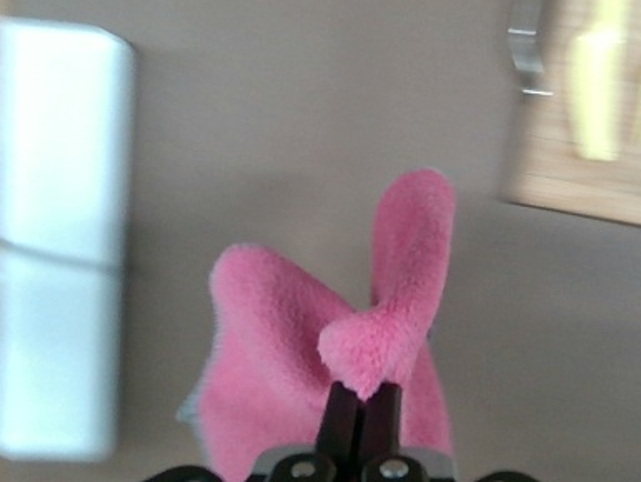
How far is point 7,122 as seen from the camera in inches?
14.62

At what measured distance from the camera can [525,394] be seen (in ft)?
1.31

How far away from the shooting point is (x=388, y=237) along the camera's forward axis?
0.623 ft

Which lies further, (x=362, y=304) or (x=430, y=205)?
(x=362, y=304)

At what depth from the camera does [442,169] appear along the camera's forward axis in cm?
38.2

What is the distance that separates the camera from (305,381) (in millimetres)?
175

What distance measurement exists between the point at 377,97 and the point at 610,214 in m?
0.16

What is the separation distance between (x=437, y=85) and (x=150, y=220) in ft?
0.61

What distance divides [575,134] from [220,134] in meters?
0.21

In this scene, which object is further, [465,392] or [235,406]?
[465,392]

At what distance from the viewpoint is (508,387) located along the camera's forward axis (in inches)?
15.71

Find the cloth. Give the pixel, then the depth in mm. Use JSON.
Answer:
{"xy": [368, 326], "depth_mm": 157}

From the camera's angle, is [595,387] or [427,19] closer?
[427,19]

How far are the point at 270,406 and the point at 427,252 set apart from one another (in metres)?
0.06

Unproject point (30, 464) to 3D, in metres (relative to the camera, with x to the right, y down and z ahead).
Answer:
(-0.164, 0.127, 0.401)

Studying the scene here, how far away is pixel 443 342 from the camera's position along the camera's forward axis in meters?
0.40

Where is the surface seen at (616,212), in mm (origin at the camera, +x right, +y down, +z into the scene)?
(182, -17, 377)

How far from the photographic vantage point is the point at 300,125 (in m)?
0.38
